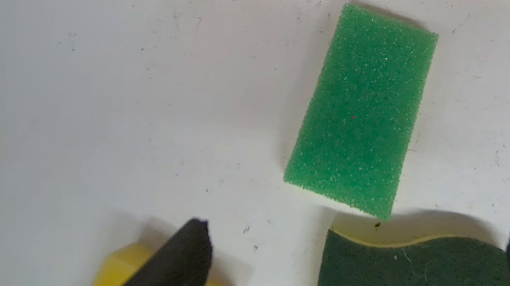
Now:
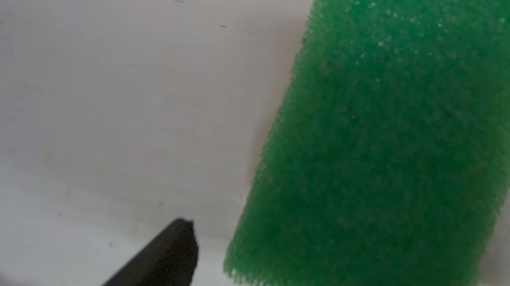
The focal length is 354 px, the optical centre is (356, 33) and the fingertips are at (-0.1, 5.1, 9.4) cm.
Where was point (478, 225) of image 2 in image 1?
[401, 148]
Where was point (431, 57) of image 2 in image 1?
[378, 75]
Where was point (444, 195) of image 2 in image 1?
[385, 135]
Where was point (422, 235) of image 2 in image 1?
[376, 153]
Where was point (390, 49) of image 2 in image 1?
[360, 72]
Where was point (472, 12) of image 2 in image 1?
[394, 56]
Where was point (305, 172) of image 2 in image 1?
[324, 127]
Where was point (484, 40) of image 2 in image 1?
[399, 67]
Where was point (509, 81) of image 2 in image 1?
[411, 84]
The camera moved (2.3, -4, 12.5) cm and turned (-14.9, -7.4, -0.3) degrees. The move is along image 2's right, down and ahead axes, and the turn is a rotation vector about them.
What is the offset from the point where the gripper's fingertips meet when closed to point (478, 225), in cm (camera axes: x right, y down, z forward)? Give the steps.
Match in image 1: (401, 148)
Lens distortion: small
Corrected for the turn = (401, 148) rotated by (14.9, 7.4, 0.3) degrees = (445, 54)
Shift in y = 54 − 225 = -171 px
Pixels from centre = 54 − 33 = 21 px
Depth = (focal length × move down − pixels from centre × move ahead) / shift = (354 × (-4) − 21 × 12.5) / (-171) = (-1416 − 262.5) / (-171) = -1678.5 / (-171) = 9.8 cm
Right of the camera ≈ 3.4 cm
Down from the camera ≈ 5.0 cm
Offset = (right, down, depth) − fingertips = (3.4, 5.0, 9.8) − (-0.1, 5.1, 9.4) = (3.5, -0.1, 0.4) cm
Between the fingers? maybe
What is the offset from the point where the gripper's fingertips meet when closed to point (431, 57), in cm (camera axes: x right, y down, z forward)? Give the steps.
Match in image 1: (378, 75)
Lens distortion: small
Corrected for the turn = (378, 75) rotated by (14.9, 7.4, 0.3) degrees = (425, -18)
Shift in y = -18 − 57 = -75 px
Pixels from centre = -18 − 33 = -51 px
Depth = (focal length × move down − pixels from centre × move ahead) / shift = (354 × (-4) − (-51) × 12.5) / (-75) = (-1416 − (-637.5)) / (-75) = -778.5 / (-75) = 10.4 cm
Right of the camera = (x − centre x) × depth / focal length = (431 − 356) × 10.4 / 354 = 2.2 cm
Down from the camera = (y − centre y) × depth / focal length = (57 − 33) × 10.4 / 354 = 0.7 cm
Offset = (right, down, depth) − fingertips = (2.2, 0.7, 10.4) − (-0.1, 5.1, 9.4) = (2.3, -4.4, 1.0) cm
Between the fingers? no
